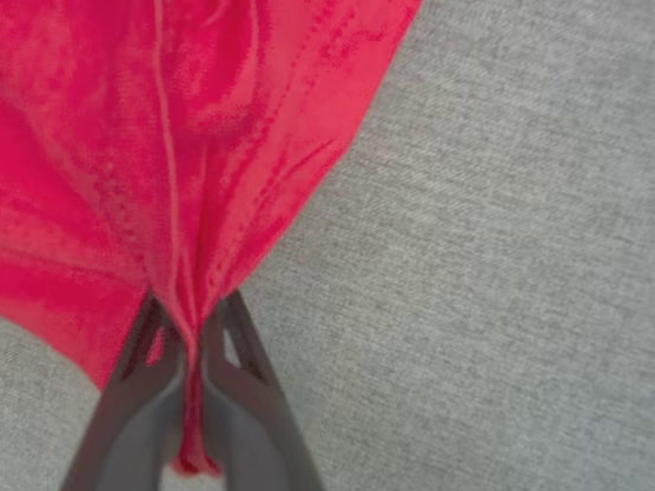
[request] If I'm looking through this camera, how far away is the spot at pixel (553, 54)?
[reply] The spot at pixel (553, 54) has a depth from the camera of 15.0 centimetres.
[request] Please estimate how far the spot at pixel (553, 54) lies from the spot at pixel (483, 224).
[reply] The spot at pixel (483, 224) lies at a distance from the spot at pixel (553, 54) of about 4.2 centimetres.
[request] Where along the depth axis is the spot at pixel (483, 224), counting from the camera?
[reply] The distance between the lens and the spot at pixel (483, 224) is 15.1 centimetres.
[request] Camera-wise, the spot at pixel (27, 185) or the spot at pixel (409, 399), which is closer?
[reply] Of the two, the spot at pixel (27, 185) and the spot at pixel (409, 399), the one nearest the camera is the spot at pixel (27, 185).
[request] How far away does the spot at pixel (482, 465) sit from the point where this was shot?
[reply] The camera sees the spot at pixel (482, 465) at a depth of 15.6 centimetres.
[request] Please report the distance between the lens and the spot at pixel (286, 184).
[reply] The spot at pixel (286, 184) appears at a camera distance of 13.5 centimetres.
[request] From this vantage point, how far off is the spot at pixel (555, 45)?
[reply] The distance from the camera to the spot at pixel (555, 45) is 15.0 centimetres.
